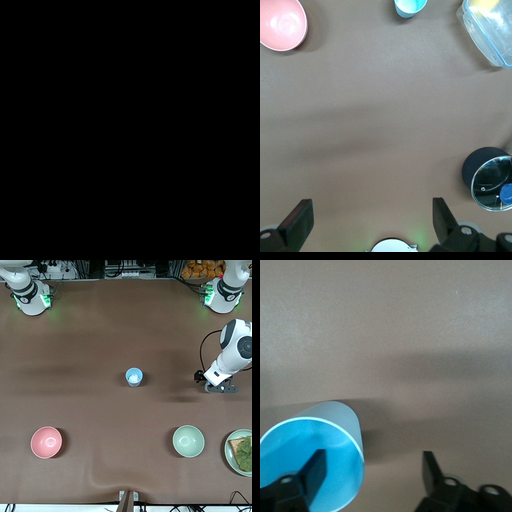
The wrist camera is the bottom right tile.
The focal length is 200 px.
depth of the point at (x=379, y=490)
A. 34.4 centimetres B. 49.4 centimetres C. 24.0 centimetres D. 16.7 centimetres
C
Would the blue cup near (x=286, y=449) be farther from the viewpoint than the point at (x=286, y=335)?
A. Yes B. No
B
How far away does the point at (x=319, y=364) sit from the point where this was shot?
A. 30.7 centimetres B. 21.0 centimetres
B
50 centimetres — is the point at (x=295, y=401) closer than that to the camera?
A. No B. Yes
B
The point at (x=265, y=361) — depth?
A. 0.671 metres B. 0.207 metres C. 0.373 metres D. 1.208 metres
B
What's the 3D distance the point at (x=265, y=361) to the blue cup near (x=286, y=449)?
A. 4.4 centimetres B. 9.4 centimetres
B
